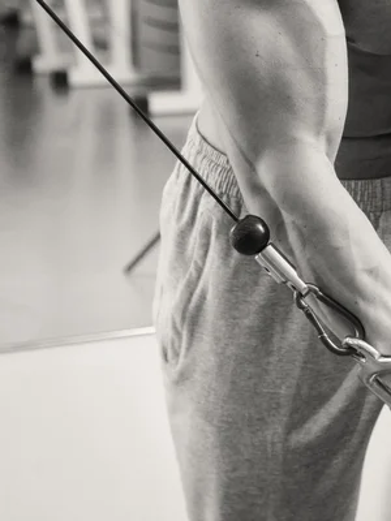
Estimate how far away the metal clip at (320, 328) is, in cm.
174.2
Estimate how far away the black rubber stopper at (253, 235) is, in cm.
169.9
